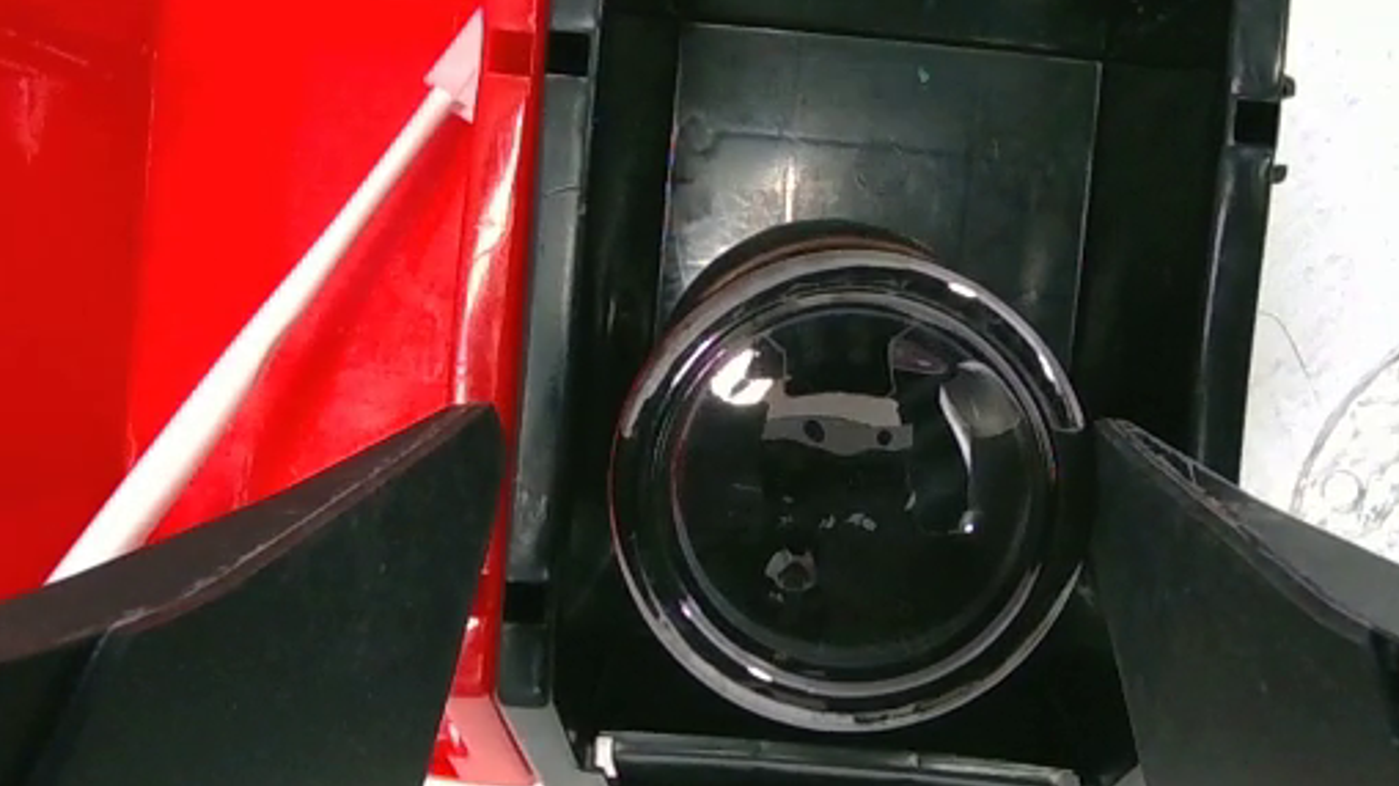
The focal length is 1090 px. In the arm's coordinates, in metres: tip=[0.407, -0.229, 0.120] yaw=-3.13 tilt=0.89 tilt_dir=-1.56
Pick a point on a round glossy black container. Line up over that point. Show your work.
Round glossy black container: at (850, 520)
Going straight down, the gripper lands at: (788, 438)
Offset right in the picture ≈ 0.008 m
Offset up in the picture ≈ -0.010 m
Picture right, in the arm's axes = (cos(yaw), sin(yaw)) = (cos(-3.13), sin(-3.13)) = (-1.000, -0.012)
Picture up, in the arm's axes = (-sin(yaw), cos(yaw)) = (0.012, -1.000)
Move = offset right × picture right + offset up × picture up = 0.008 × (-1.000, -0.012) + (-0.010) × (0.012, -1.000) = (-0.008, 0.010) m
Target = tip + move = (0.407, -0.229) + (-0.008, 0.010) = (0.399, -0.219) m
Distance to move = √((-0.008)² + 0.010²) = 0.013 m
Already lined up (within 0.02 m)? 0.013 < 0.02, so yes
